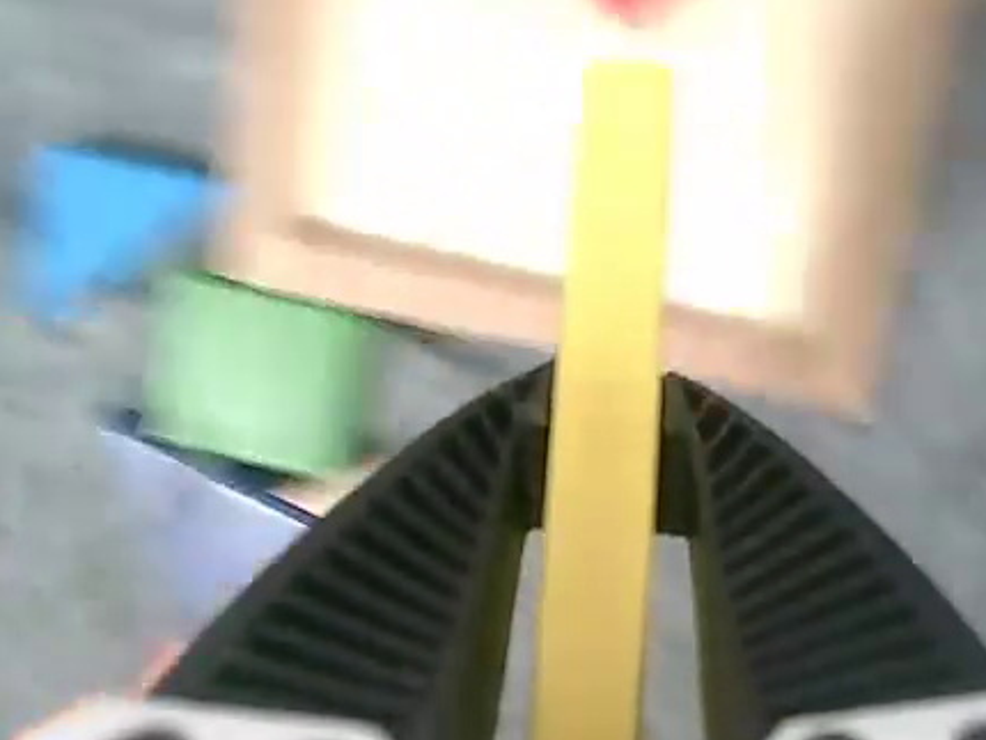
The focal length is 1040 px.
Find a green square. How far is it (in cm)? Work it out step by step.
Pixel: (260, 376)
Opposite edges: (154, 352), (367, 401)
Apparent span = sqrt((367 - 154)^2 + (401 - 352)^2) = 219 px
Actual span ≈ 4.3 cm
Distance = focal length * actual span / apparent span = 1040 * 4.3 / 219 = 20.4 cm
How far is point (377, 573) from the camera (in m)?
0.091
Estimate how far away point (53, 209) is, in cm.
19.8
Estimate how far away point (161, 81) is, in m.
0.198
